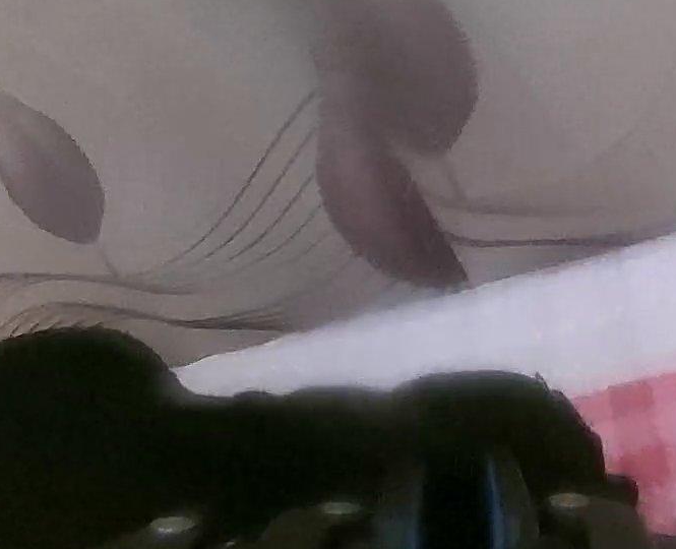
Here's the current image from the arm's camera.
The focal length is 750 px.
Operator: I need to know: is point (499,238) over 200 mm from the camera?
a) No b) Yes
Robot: b
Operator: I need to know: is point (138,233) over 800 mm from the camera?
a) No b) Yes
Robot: a
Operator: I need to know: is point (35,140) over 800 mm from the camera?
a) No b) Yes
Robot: a
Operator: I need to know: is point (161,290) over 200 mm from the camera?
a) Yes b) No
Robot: a
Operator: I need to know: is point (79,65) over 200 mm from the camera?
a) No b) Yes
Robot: b
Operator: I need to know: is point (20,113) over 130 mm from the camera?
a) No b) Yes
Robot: b
